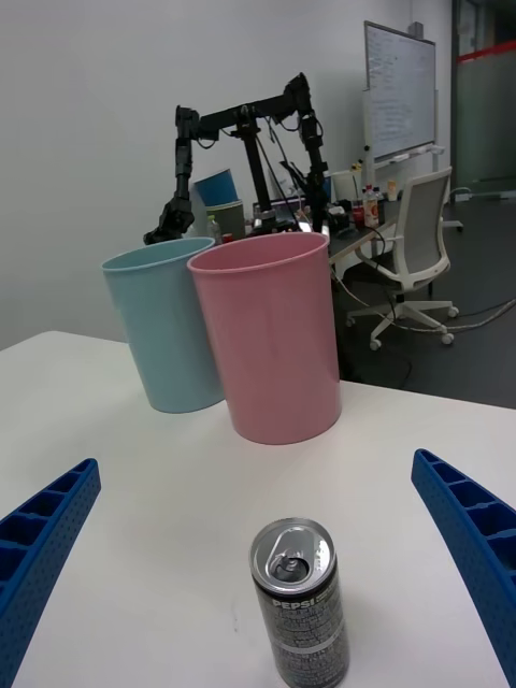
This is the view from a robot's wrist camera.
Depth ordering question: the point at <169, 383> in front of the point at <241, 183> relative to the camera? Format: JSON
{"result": true}
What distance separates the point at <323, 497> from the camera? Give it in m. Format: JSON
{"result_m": 0.42}
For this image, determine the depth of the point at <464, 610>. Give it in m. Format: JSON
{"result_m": 0.30}
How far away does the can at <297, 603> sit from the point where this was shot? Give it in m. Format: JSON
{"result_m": 0.23}
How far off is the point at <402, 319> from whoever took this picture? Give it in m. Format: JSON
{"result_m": 2.78}
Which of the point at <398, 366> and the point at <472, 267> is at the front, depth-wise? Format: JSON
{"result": "point at <398, 366>"}
